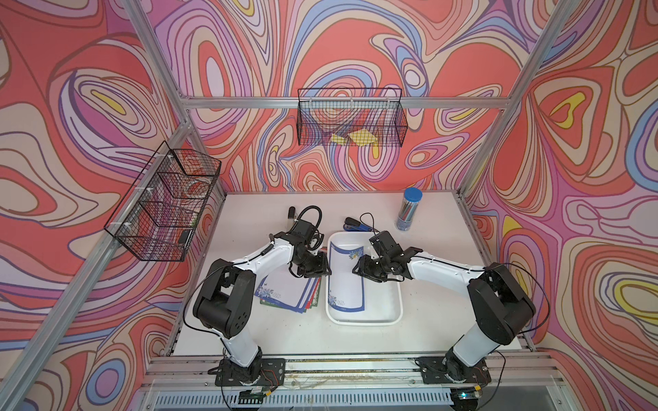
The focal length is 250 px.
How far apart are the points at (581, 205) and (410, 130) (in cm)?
59.5
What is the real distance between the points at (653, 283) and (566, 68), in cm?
59.7
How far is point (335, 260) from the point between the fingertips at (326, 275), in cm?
10.5
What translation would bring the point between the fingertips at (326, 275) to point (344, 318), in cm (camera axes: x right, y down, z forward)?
6.1, 14.3, -2.4
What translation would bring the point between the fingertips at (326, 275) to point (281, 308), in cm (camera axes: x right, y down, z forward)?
-15.6, 11.2, -1.8
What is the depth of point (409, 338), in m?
0.821
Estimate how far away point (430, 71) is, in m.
0.864
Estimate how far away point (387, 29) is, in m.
0.776
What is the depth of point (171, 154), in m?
0.833
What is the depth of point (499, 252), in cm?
101.0
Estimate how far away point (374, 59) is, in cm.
83.2
